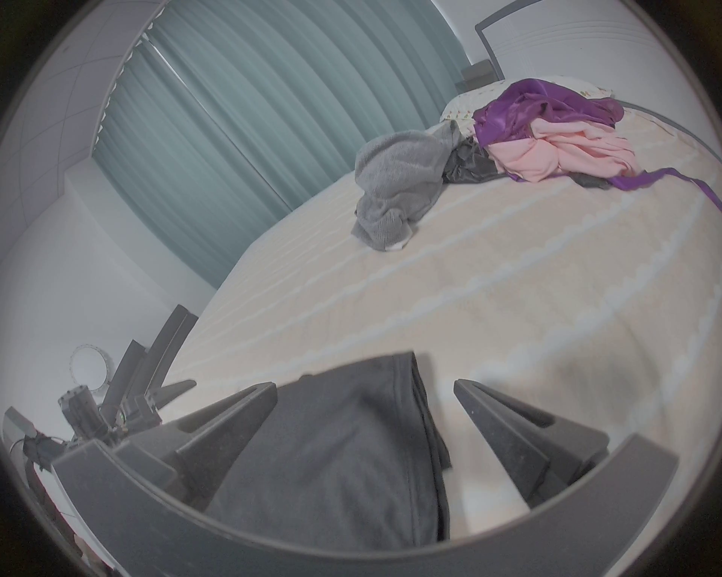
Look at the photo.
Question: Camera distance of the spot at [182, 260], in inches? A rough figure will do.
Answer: The spot at [182, 260] sits about 73 inches away.

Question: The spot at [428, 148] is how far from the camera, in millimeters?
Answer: The depth is 268 millimeters.

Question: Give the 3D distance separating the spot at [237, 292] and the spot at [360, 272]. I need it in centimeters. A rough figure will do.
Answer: ~56 centimeters

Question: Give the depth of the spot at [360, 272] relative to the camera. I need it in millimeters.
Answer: It's roughly 273 millimeters from the lens.

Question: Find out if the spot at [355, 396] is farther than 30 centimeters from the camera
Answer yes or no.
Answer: No

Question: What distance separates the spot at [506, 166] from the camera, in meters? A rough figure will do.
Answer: 0.22 meters, roughly.

